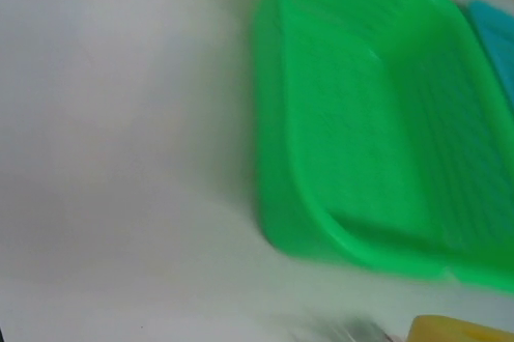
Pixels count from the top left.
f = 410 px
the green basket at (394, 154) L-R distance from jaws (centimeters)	21.1 right
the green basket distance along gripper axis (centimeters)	34.7
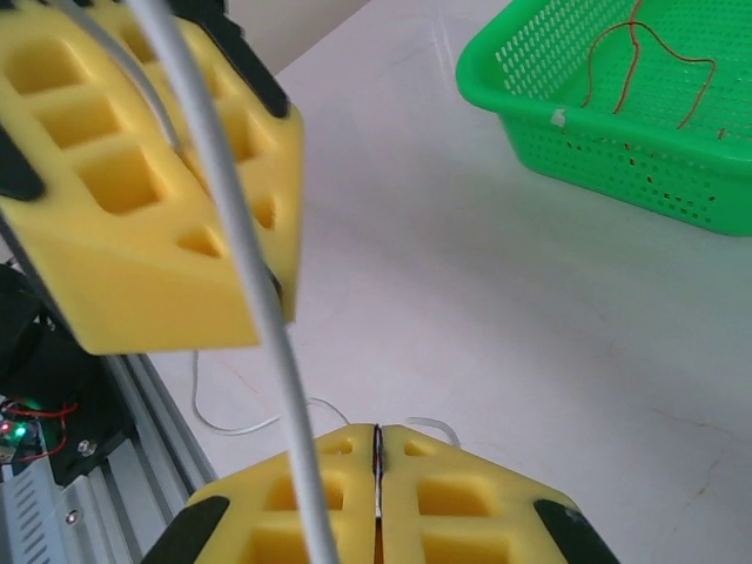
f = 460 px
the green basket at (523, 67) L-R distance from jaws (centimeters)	11.9 right
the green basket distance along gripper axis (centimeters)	35.0
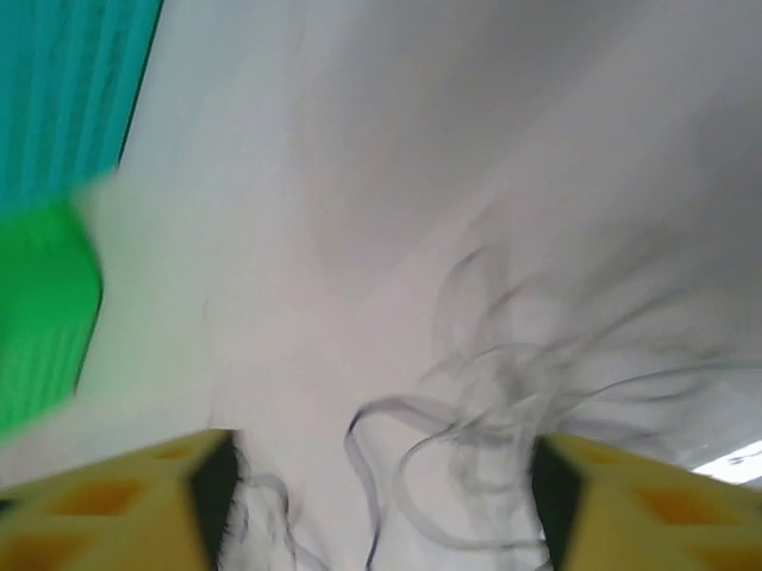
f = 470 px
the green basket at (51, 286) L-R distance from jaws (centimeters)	21.1 left
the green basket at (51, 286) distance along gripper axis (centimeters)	19.1
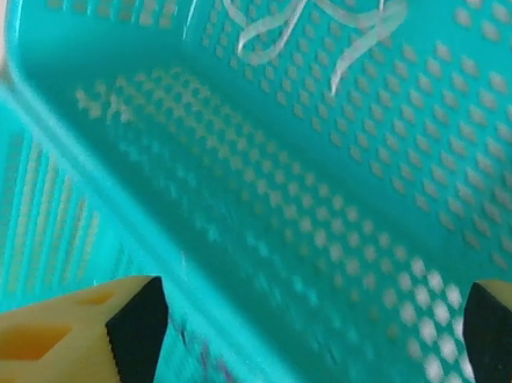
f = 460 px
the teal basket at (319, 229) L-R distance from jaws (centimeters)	0.3 right
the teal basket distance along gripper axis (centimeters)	11.5
